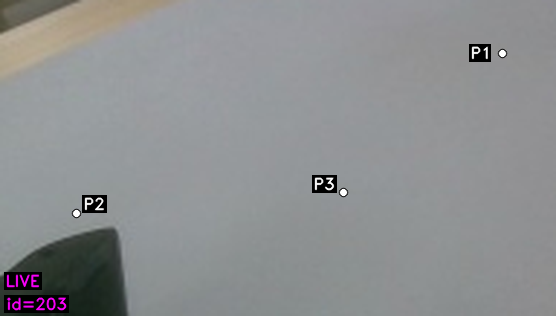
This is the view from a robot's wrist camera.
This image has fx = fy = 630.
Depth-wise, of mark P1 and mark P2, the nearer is mark P2.
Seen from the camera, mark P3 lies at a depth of 28 centimeters.
